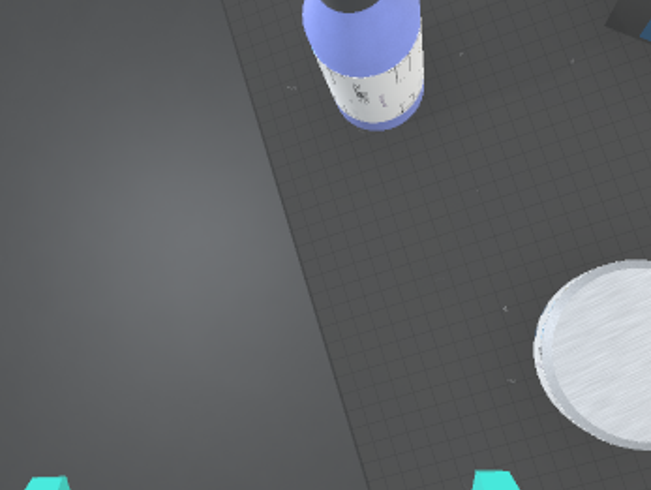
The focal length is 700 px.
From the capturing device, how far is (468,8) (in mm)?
385

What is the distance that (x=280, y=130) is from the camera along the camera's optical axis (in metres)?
0.393

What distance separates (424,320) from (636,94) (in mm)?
158

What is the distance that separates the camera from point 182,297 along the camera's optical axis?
3.852 feet

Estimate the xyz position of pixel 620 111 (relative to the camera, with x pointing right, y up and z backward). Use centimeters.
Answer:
(15.1, 6.8, -36.5)

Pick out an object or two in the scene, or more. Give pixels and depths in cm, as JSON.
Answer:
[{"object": "bottle", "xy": [364, 25], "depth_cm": 27.5}, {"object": "can", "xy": [640, 355], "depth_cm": 31.6}]

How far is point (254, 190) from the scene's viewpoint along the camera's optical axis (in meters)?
1.178

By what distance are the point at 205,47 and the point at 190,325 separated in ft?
1.604

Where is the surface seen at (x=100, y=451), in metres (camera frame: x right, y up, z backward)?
(-0.384, -0.351, -1.162)

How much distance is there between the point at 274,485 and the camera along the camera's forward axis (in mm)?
1109

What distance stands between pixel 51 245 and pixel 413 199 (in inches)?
39.62

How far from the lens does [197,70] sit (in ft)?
4.015

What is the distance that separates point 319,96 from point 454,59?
0.076m

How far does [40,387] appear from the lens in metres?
1.194

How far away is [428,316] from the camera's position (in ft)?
1.203
